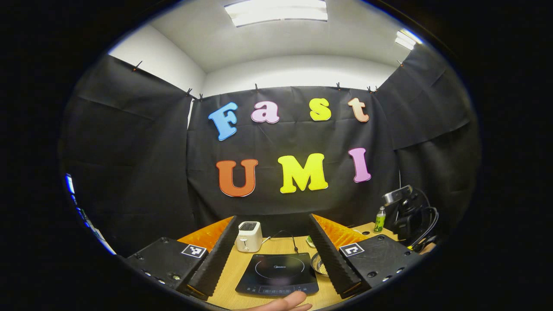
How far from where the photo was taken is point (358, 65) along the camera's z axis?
154.9cm

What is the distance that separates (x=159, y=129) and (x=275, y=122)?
0.890 metres

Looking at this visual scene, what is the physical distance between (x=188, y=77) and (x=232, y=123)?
1.612 meters

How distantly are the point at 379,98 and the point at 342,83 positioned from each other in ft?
1.475

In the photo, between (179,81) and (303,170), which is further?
(179,81)

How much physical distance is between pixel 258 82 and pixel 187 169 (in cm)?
161.0

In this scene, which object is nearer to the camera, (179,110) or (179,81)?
(179,110)

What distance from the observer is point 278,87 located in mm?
1126

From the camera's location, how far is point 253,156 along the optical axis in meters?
0.995

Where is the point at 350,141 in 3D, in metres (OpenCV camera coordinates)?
(0.600, -0.149, 0.982)

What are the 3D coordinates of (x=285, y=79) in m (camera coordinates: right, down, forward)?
(0.149, -1.239, 1.638)

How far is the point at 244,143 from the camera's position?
1.019 meters

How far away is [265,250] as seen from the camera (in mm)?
602

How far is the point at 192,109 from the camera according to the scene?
1.039m

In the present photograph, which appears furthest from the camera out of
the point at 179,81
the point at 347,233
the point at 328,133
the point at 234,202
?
the point at 179,81

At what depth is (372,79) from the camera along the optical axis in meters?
1.434

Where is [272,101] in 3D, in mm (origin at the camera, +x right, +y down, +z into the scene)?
(-20, -541, 1093)

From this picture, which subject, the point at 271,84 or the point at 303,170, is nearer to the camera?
the point at 303,170

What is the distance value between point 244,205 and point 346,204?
28.61 inches

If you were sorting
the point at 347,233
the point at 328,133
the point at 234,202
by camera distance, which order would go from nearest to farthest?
the point at 347,233 → the point at 234,202 → the point at 328,133

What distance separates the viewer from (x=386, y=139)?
3.025ft

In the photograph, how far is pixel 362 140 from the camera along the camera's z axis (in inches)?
37.87

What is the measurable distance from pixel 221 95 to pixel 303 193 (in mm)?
1189
